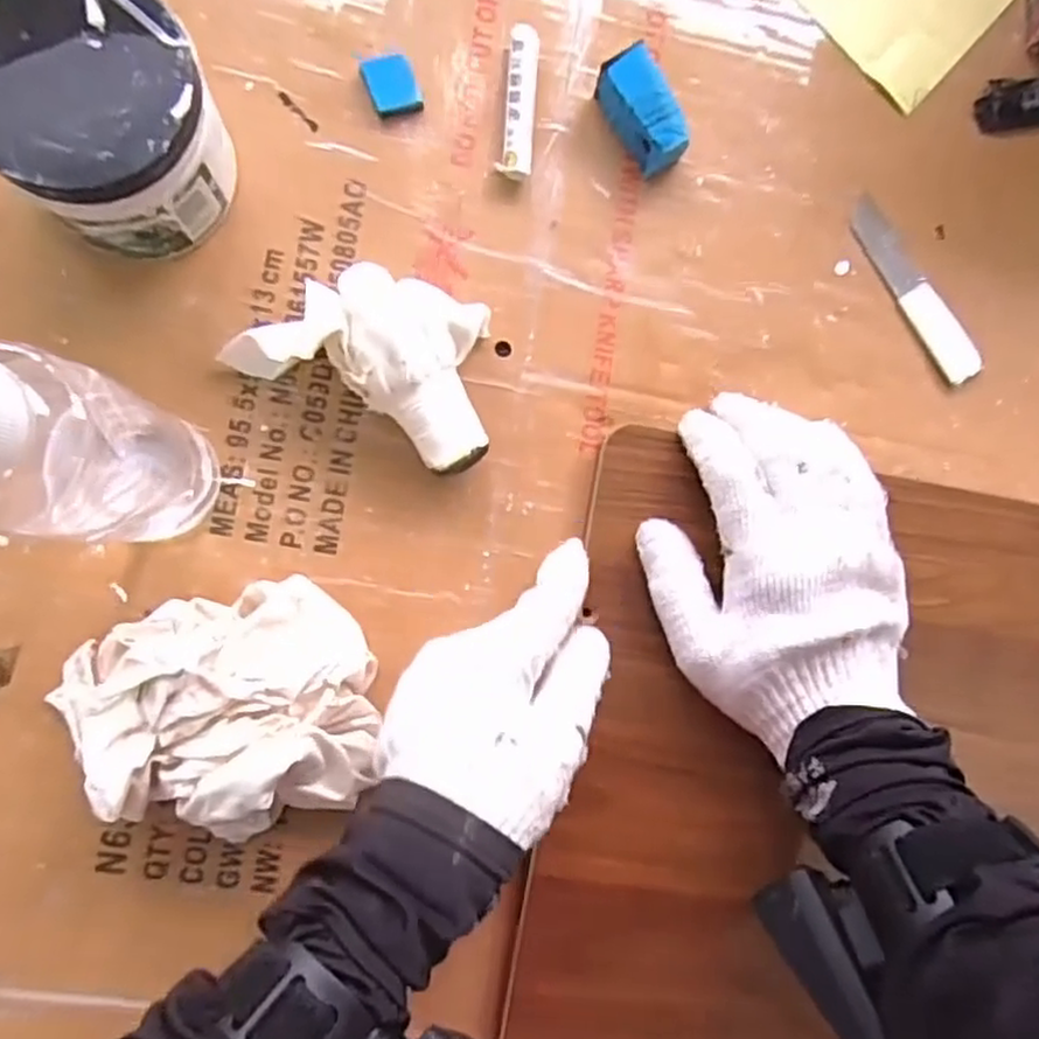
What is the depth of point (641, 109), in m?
0.361
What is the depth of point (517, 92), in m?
0.367
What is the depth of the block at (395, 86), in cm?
36.8
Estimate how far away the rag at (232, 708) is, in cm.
33.2
